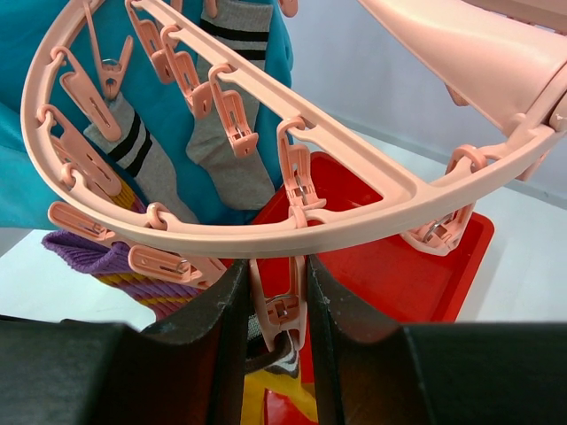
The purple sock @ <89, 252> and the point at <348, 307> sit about 0.201 meters from each other.
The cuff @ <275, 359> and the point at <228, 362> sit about 0.089 meters from each other.
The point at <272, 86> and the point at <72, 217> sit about 0.121 meters from each other.
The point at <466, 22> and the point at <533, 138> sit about 0.054 meters from each other.
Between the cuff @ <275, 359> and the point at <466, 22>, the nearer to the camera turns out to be the point at <466, 22>.
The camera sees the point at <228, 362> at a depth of 0.078 meters.
